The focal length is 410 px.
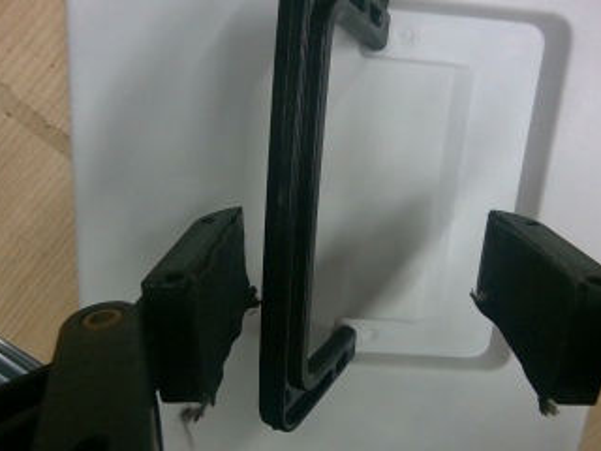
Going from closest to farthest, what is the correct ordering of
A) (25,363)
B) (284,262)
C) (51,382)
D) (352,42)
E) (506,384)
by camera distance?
(51,382), (284,262), (352,42), (506,384), (25,363)

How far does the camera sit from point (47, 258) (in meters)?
0.16

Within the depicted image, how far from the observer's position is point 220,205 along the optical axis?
128mm

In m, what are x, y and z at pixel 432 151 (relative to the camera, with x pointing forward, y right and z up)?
(0.130, 0.043, 0.024)

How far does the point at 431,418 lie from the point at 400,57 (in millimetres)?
129

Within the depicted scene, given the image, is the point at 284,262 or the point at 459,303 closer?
the point at 284,262

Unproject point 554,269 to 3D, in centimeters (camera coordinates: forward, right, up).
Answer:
(7.2, 4.7, -0.8)

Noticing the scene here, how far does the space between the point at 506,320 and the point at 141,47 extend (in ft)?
0.42

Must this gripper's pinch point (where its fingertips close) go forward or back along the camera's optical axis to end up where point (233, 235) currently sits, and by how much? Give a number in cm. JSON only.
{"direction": "back", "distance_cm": 1.9}

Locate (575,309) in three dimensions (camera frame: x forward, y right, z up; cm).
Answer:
(6.6, 4.7, -1.4)

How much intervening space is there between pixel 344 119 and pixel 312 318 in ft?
0.23

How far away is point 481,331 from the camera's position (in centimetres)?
14.1

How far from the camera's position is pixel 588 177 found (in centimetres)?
12.8

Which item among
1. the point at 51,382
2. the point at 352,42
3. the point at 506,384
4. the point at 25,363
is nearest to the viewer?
the point at 51,382

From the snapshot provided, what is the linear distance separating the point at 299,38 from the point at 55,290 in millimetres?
143

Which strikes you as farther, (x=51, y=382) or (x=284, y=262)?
(x=284, y=262)

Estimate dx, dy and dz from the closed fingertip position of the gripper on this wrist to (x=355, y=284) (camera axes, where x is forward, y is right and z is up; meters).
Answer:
(0.027, 0.002, -0.013)

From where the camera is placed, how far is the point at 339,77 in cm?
12.4

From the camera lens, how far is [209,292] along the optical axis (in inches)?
3.06

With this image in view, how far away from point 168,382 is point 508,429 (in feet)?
0.45

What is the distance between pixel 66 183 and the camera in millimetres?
156

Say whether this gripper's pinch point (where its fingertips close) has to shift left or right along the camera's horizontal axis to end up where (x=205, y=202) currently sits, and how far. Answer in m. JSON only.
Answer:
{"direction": "left", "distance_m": 0.046}

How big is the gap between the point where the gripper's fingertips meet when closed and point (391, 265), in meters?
0.03

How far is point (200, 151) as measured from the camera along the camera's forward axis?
0.13m

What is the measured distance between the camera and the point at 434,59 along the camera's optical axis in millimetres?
123

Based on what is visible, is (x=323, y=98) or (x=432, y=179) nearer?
(x=323, y=98)
